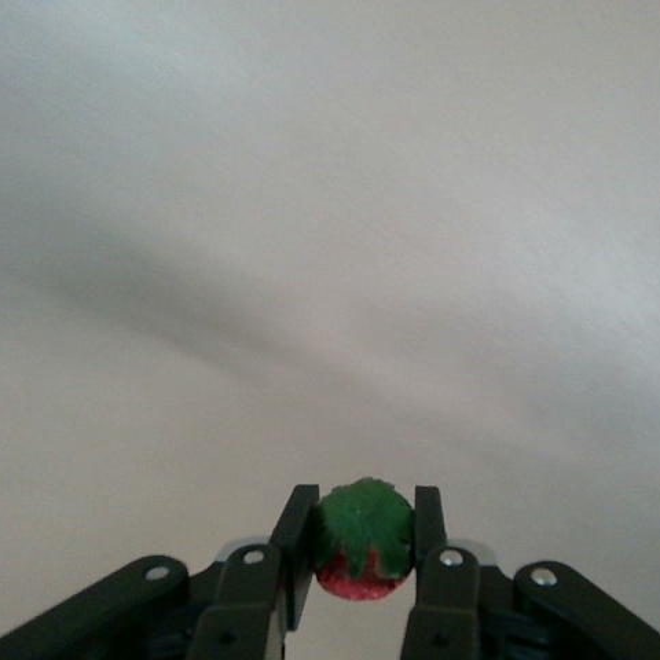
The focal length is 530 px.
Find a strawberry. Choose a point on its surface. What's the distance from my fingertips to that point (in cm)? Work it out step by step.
Where the fingertips would meet: pixel (365, 537), depth ≈ 16.4 cm
Strawberry: pixel (365, 535), depth ≈ 13.4 cm
Ahead = object depth − fingertip depth = 13.4 − 16.4 = -3.0 cm
Right of the fingertips ≈ 0.2 cm
Down from the fingertips ≈ -1.2 cm
Distance = √(ahead² + right² + down²) = √((-3.0)² + 0.2² + (-1.2)²) = 3.2 cm
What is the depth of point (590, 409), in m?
0.327
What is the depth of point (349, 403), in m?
0.312
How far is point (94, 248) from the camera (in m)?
0.276
